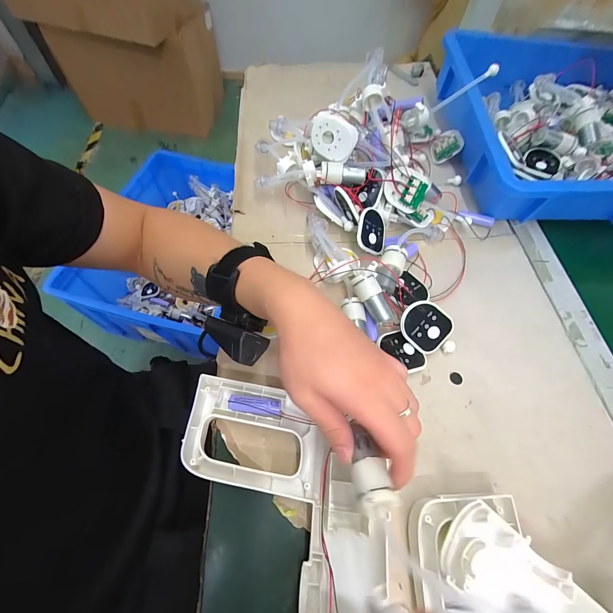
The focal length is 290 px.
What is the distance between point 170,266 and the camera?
11.20 inches

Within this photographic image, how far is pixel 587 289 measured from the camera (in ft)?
1.659

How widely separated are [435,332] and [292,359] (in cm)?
19.4

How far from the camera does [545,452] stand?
0.287 metres

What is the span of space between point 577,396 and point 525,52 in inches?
24.63

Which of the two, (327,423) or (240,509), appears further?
(240,509)

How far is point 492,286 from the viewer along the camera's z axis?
0.385 meters

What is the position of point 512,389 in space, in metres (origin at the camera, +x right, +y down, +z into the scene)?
(0.220, 0.088, 0.314)

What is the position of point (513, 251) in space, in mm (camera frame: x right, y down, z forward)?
(291, -77, 414)

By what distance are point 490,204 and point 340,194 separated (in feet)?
0.726

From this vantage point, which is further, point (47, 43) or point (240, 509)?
point (47, 43)

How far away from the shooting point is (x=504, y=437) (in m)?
0.293

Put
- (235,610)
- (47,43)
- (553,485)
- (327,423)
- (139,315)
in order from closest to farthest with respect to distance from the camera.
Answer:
(327,423), (235,610), (553,485), (139,315), (47,43)

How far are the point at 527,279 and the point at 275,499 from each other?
403 mm

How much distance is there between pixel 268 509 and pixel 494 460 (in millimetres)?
220

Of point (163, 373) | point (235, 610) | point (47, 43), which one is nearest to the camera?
point (235, 610)

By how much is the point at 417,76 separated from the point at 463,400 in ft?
2.311

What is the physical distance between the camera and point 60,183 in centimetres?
23.5

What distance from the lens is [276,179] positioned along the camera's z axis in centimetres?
42.1

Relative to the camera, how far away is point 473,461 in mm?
284

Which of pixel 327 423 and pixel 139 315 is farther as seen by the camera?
pixel 139 315

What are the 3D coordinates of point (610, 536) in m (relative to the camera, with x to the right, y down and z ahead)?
(0.266, 0.202, 0.258)

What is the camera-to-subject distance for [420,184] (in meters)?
0.385
